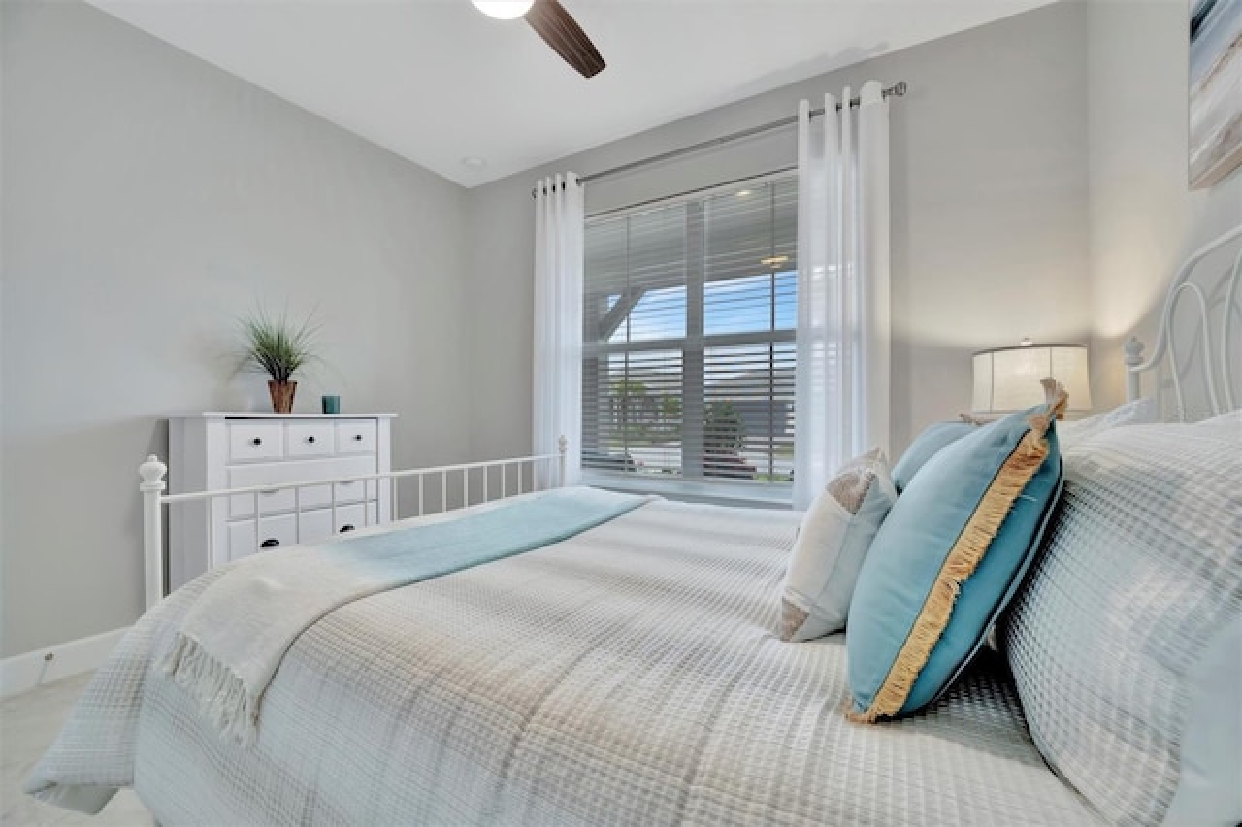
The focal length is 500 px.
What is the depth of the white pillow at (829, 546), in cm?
83.8
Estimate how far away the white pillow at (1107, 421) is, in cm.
90.6
